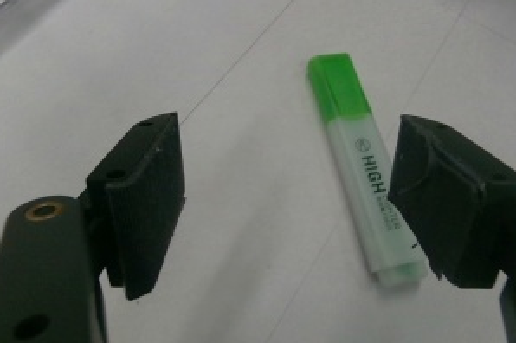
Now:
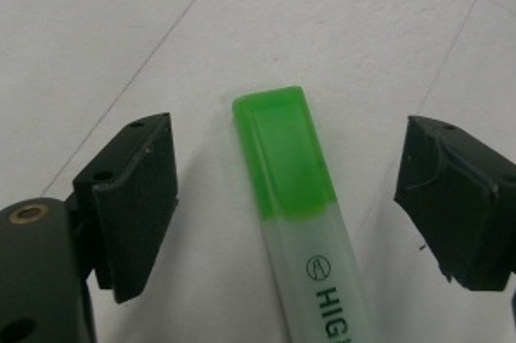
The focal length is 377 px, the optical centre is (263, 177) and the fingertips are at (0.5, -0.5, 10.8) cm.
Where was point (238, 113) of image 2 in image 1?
[311, 68]
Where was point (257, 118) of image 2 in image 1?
[325, 67]
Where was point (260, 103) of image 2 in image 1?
[326, 59]
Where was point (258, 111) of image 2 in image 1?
[326, 63]
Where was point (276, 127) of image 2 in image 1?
[336, 72]
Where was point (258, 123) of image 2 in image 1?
[326, 70]
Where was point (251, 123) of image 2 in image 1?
[321, 71]
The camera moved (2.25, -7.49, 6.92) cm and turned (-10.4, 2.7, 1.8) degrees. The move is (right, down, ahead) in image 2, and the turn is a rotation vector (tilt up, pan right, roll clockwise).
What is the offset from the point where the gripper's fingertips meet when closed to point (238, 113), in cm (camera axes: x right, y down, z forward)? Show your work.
In image 1: (311, 68)
Lens distortion: small
With the camera's turn undone = (311, 68) rotated by (10.4, -2.7, -1.8) degrees = (291, -12)
Shift in y = -12 - 113 = -125 px
Pixels from centre = -12 - 177 = -189 px
Depth = (focal length × move down - pixels from centre × move ahead) / shift = (377 × (-7.49) - (-189) × 6.92) / (-125) = (-2823.73 - (-1307.88)) / (-125) = -1515.85 / (-125) = 12.1 cm
Right of the camera = (x - centre x) × depth / focal length = (238 - 263) × 12.1 / 377 = -0.8 cm
Down from the camera = (y - centre y) × depth / focal length = (113 - 177) × 12.1 / 377 = -2.1 cm
Offset = (right, down, depth) - fingertips = (-0.8, -2.1, 12.1) - (0.5, -0.5, 10.8) = (-1.3, -1.6, 1.3) cm
Is that point where the fingertips would close? no
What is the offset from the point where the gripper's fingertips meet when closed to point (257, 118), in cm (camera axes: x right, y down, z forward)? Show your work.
In image 1: (325, 67)
Lens distortion: small
With the camera's turn undone = (325, 67) rotated by (10.4, -2.7, -1.8) degrees = (306, -13)
Shift in y = -13 - 118 = -131 px
Pixels from centre = -13 - 177 = -190 px
Depth = (focal length × move down - pixels from centre × move ahead) / shift = (377 × (-7.49) - (-190) × 6.92) / (-131) = (-2823.73 - (-1314.8)) / (-131) = -1508.93 / (-131) = 11.5 cm
Right of the camera = (x - centre x) × depth / focal length = (257 - 263) × 11.5 / 377 = -0.2 cm
Down from the camera = (y - centre y) × depth / focal length = (118 - 177) × 11.5 / 377 = -1.8 cm
Offset = (right, down, depth) - fingertips = (-0.2, -1.8, 11.5) - (0.5, -0.5, 10.8) = (-0.7, -1.3, 0.7) cm
Is that point where the fingertips would close? maybe
